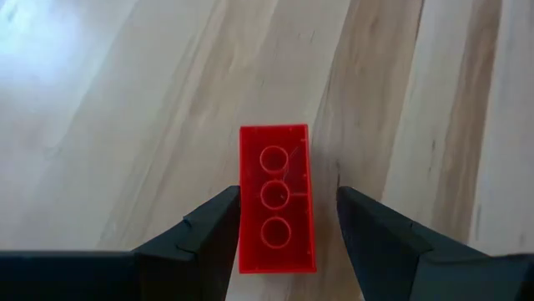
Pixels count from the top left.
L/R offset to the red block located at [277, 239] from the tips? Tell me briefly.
0.007 m left.

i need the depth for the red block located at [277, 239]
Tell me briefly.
Its depth is about 0.117 m.

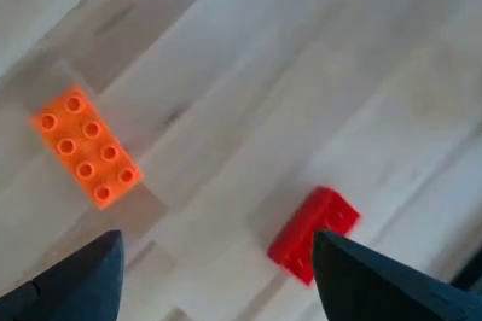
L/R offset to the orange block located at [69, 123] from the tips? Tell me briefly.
0.072 m left.

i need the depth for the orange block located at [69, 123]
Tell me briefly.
Its depth is about 0.209 m.

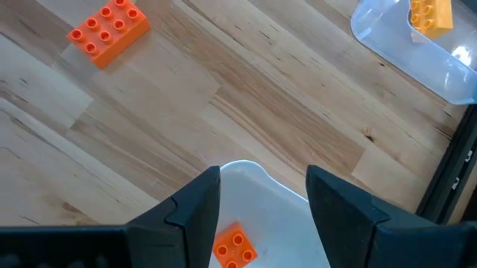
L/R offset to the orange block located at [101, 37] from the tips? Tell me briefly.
0.136 m left.

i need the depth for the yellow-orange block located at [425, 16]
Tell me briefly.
Its depth is about 0.267 m.

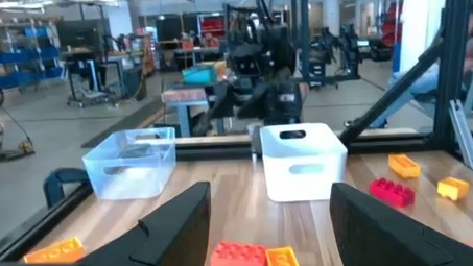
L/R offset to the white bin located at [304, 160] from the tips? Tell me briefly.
0.081 m right.

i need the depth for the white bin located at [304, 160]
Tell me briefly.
Its depth is about 0.539 m.

